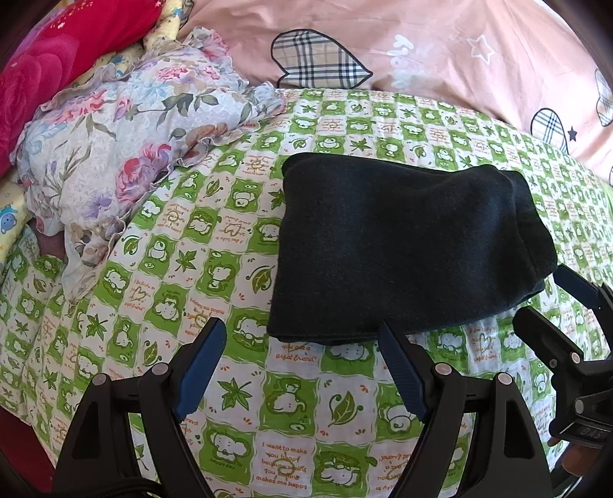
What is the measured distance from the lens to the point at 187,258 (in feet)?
0.702

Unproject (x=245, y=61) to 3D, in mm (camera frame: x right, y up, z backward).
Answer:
(-114, 400, -346)

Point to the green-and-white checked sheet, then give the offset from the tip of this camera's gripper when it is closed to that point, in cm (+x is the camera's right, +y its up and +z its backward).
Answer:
(245, 375), offset (-4.1, -5.2, -2.5)

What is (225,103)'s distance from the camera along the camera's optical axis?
0.292 meters

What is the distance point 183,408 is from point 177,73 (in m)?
0.407

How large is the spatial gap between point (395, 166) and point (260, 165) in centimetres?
16.1

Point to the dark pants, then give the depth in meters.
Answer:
[406, 245], 0.146 meters

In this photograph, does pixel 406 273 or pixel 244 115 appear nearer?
pixel 406 273

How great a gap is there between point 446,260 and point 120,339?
0.276 meters

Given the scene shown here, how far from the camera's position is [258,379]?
0.154 m

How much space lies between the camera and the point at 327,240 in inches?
5.84

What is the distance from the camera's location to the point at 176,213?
23.7cm

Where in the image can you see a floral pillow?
(126,153)

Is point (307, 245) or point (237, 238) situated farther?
point (237, 238)

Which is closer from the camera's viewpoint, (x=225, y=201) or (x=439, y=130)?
(x=225, y=201)

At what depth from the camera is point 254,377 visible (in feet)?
0.508

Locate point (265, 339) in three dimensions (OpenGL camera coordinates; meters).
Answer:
(-0.028, -0.063, -0.173)

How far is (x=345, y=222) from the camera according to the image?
155 millimetres

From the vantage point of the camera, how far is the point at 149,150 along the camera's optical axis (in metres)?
0.239

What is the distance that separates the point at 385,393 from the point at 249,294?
0.439 ft
